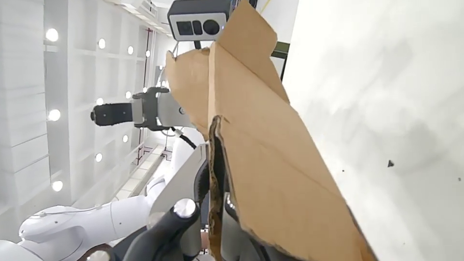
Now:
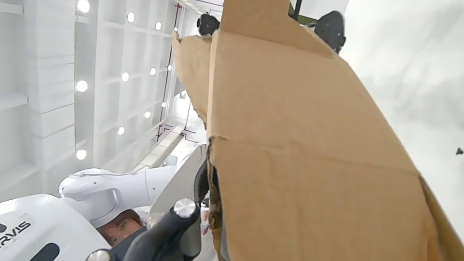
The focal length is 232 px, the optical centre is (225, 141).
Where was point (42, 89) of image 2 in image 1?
[12, 121]
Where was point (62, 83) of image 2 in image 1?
[34, 114]
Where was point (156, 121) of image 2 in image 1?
[134, 144]
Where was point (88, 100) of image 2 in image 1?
[62, 129]
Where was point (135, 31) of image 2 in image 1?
[107, 57]
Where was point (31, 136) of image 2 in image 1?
[2, 171]
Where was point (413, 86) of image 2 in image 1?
[352, 103]
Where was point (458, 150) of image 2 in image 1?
[389, 163]
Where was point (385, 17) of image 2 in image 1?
[326, 37]
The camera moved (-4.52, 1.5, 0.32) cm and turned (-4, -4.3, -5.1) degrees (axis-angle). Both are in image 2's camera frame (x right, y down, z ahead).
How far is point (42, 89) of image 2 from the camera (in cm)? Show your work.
Match in image 1: (12, 121)
Lens distortion: too large to triangulate
Depth ≈ 353.5 cm
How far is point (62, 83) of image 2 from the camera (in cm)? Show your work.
Match in image 1: (34, 114)
Lens distortion: too large to triangulate
Depth ≈ 383.6 cm
